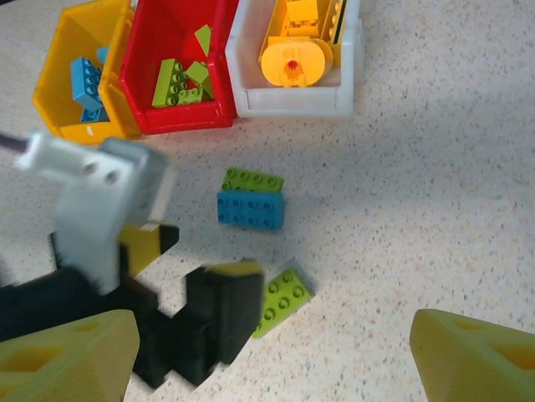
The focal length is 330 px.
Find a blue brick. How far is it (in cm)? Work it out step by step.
Location: (253, 209)
Edges: (217, 208), (283, 212)
Span in the image = sqrt((283 - 217)**2 + (212 - 208)**2) = 66 px
Actual span ~ 6.6 cm
Distance = focal length * actual span / span in the image = 330 * 6.6 / 66 = 33.0 cm
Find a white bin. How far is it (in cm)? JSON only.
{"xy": [326, 100], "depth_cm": 30.3}
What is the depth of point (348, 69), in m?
0.280
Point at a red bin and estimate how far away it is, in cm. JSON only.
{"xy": [165, 24], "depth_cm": 40.9}
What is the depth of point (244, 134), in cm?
37.1
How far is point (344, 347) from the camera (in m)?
0.275
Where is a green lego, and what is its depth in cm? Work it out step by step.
Location: (238, 179)
Edges: (224, 178), (284, 181)
Span in the image = sqrt((284 - 224)**2 + (181 - 178)**2) = 60 px
Actual span ~ 6.6 cm
Distance = focal length * actual span / span in the image = 330 * 6.6 / 60 = 36.3 cm
